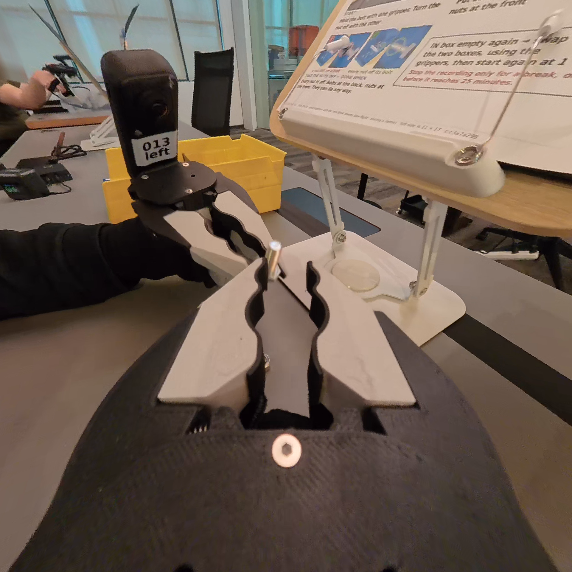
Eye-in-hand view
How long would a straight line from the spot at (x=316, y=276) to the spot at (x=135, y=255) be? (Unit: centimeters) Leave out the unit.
23.8
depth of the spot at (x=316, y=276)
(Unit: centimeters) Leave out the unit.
11.7
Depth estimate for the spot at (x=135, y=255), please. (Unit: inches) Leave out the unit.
10.5
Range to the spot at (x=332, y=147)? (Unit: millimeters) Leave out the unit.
210
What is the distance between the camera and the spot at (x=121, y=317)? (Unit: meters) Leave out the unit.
0.278
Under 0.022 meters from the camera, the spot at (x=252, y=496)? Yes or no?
No
